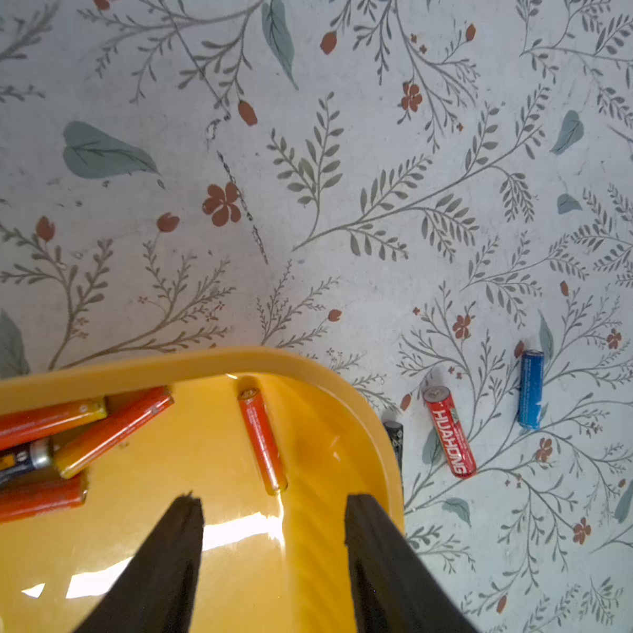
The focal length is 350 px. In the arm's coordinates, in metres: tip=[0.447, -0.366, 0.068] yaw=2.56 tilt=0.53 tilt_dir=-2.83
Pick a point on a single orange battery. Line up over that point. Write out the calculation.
Single orange battery: pixel (262, 439)
Where the gripper would land: (234, 428)
Offset right in the picture ≈ 0.011 m
Offset up in the picture ≈ -0.004 m
Picture right, in the arm's axes = (cos(yaw), sin(yaw)) = (cos(2.56), sin(2.56)) = (-0.836, 0.549)
Picture up, in the arm's axes = (-sin(yaw), cos(yaw)) = (-0.549, -0.836)
Move = offset right × picture right + offset up × picture up = 0.011 × (-0.836, 0.549) + (-0.004) × (-0.549, -0.836) = (-0.007, 0.009) m
New position = tip + move = (0.447, -0.366) + (-0.007, 0.009) = (0.440, -0.357) m
Length of the move = √((-0.007)² + 0.009²) = 0.011 m
Lined up already (within 0.02 m)? 0.011 < 0.02, so yes
